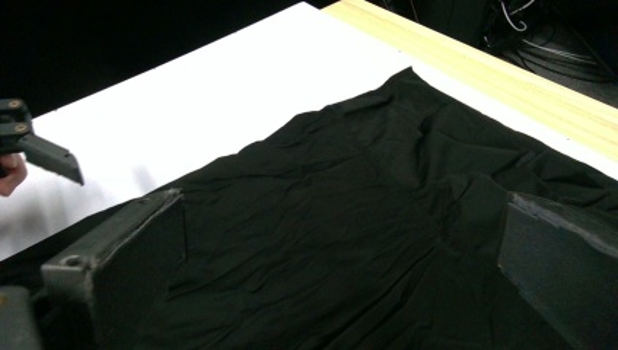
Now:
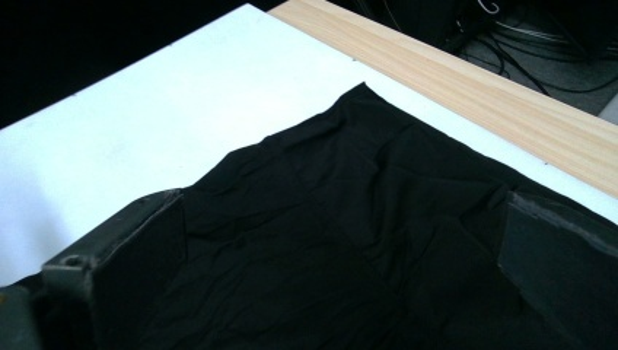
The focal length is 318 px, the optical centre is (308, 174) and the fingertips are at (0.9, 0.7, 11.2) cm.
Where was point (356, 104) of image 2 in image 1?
[403, 83]
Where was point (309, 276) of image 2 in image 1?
[366, 208]
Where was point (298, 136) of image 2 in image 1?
[354, 105]
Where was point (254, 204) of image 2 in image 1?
[318, 155]
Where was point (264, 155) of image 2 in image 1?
[326, 118]
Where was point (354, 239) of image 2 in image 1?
[403, 184]
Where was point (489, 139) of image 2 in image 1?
[518, 118]
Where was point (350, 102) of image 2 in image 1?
[398, 82]
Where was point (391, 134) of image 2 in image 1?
[433, 109]
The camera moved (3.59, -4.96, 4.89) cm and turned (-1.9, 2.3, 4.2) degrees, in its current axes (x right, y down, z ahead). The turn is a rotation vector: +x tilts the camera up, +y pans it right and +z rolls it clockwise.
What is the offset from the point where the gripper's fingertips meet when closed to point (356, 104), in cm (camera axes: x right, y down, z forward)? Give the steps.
Match in image 1: (403, 83)
Lens distortion: small
Corrected for the turn = (403, 83) rotated by (1.9, -2.3, -4.2) degrees = (383, 66)
Disparity in y = 66 - 104 = -38 px
Pixels from centre = 66 - 174 = -108 px
Depth = (focal length * move down - pixels from centre * move ahead) / disparity = (318 * (-4.96) - (-108) * 4.89) / (-38) = (-1577.28 - (-528.12)) / (-38) = -1049.16 / (-38) = 27.6 cm
Right of the camera = (x - centre x) * depth / focal length = (356 - 308) * 27.6 / 318 = 4.2 cm
Down from the camera = (y - centre y) * depth / focal length = (104 - 174) * 27.6 / 318 = -6.1 cm
Offset = (right, down, depth) - fingertips = (4.2, -6.1, 27.6) - (0.9, 0.7, 11.2) = (3.3, -6.8, 16.4) cm
Between the fingers? no
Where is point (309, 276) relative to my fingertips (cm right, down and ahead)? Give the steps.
Match in image 1: (366, 208)
Lens distortion: small
Corrected for the turn = (366, 208) rotated by (1.9, -2.3, -4.2) degrees = (355, 193)
Disparity in y = 193 - 276 = -83 px
Pixels from centre = 193 - 174 = 19 px
Depth = (focal length * move down - pixels from centre * move ahead) / disparity = (318 * (-4.96) - 19 * 4.89) / (-83) = (-1577.28 - 92.91) / (-83) = -1670.19 / (-83) = 20.1 cm
Right of the camera = (x - centre x) * depth / focal length = (309 - 308) * 20.1 / 318 = 0.1 cm
Down from the camera = (y - centre y) * depth / focal length = (276 - 174) * 20.1 / 318 = 6.4 cm
Offset = (right, down, depth) - fingertips = (0.1, 6.4, 20.1) - (0.9, 0.7, 11.2) = (-0.8, 5.7, 8.9) cm
Between the fingers? no
